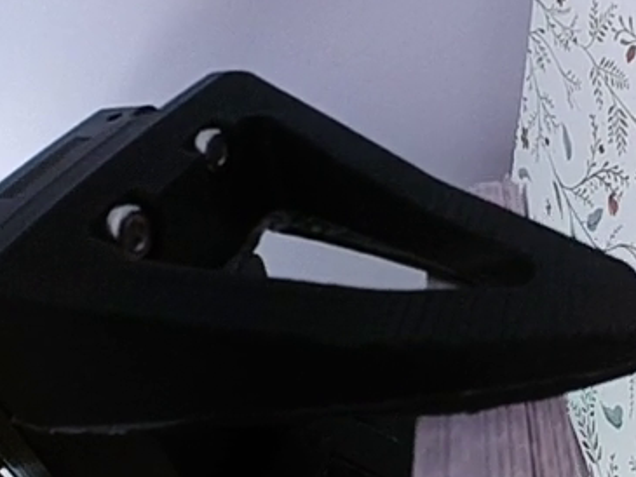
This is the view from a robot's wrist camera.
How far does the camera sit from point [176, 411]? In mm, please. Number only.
64
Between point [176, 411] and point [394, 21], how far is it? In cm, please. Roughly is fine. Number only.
45
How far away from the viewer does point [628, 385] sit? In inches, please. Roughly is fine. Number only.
11
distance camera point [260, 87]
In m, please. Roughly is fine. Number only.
0.10
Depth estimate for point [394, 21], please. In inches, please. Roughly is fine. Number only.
18
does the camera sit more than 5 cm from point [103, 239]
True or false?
True.
